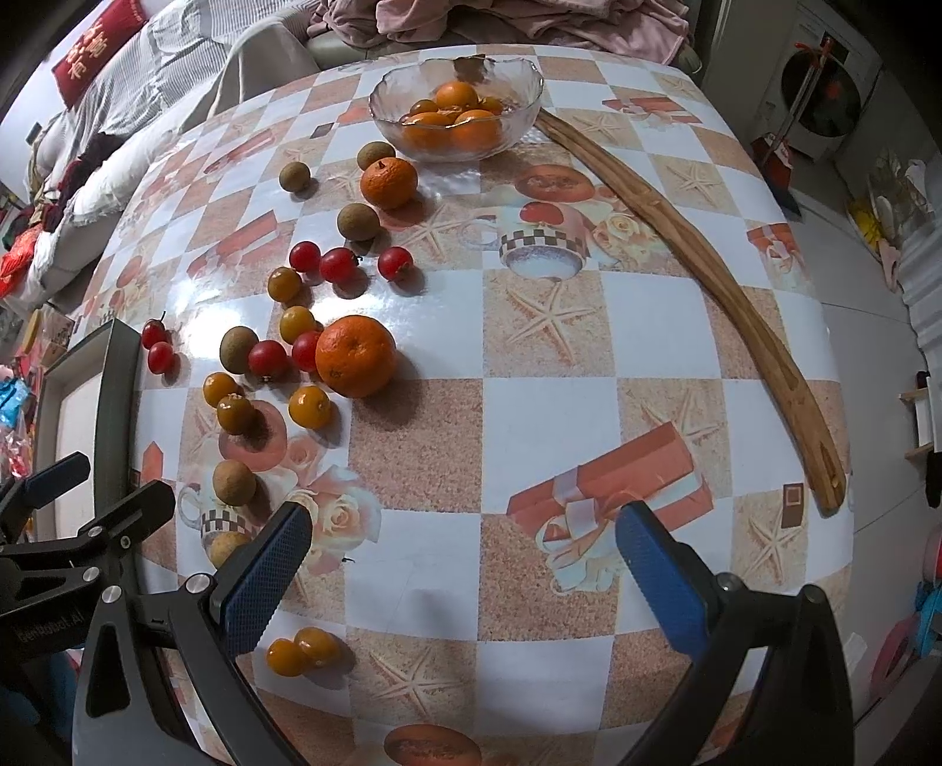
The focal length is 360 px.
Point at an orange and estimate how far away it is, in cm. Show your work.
Location: (354, 357)
Opposite edges: (327, 384), (384, 327)
Apparent size = sqrt((384 - 327)**2 + (384 - 327)**2) = 81 px
Actual size ~ 3.7 cm
Depth = focal length * actual size / apparent size = 360 * 3.7 / 81 = 16.4 cm
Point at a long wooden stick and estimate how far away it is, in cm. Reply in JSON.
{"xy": [600, 163], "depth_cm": 19.5}
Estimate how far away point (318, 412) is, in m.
0.167
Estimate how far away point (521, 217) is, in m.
0.199
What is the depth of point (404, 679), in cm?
14.2
